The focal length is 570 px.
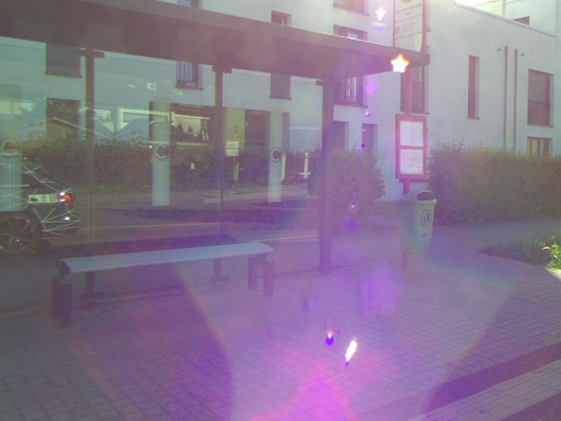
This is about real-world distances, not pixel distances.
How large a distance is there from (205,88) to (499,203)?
307 inches

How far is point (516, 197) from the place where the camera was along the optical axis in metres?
12.8

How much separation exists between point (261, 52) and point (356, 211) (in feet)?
18.8

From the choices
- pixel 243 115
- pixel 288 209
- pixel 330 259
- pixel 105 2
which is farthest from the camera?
pixel 243 115

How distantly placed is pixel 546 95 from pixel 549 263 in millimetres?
19774

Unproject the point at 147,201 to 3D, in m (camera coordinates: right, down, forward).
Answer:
(-1.85, -0.14, 8.36)

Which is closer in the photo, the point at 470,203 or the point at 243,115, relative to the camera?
the point at 470,203

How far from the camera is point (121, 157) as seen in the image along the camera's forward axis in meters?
8.12

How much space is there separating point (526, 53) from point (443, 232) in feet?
53.0

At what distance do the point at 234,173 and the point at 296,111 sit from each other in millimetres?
7649

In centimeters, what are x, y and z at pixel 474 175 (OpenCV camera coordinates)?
(425, -72, 1203)

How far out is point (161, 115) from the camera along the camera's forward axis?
5.51 m

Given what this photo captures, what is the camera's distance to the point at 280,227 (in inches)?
389

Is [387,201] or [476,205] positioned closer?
[476,205]

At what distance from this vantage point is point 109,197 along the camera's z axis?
8.07 meters

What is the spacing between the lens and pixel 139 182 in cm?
828

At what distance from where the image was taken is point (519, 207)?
12.9 meters

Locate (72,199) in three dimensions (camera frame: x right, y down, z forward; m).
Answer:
(-2.67, -0.15, 7.83)

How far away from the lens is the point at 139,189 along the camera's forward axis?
8297mm

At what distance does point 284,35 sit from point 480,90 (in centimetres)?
1863

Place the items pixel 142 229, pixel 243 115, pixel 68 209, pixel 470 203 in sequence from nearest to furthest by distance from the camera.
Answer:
pixel 68 209, pixel 142 229, pixel 470 203, pixel 243 115

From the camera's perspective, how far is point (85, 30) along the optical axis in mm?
4645

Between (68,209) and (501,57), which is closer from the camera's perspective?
(68,209)
